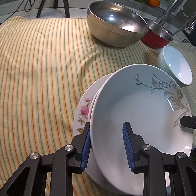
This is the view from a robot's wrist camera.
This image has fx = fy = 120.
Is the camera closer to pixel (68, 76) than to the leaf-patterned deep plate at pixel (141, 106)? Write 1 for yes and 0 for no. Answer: 0
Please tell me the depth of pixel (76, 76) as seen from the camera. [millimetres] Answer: It's about 194 millimetres away.
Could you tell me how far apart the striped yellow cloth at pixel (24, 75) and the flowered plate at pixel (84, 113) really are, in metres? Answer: They're about 0.127 metres apart.
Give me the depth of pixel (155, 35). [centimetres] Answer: It's about 25.2 centimetres away.
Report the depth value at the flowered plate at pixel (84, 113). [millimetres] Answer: Depth: 151 millimetres.
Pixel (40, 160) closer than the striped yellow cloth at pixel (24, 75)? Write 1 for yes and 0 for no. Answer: 1
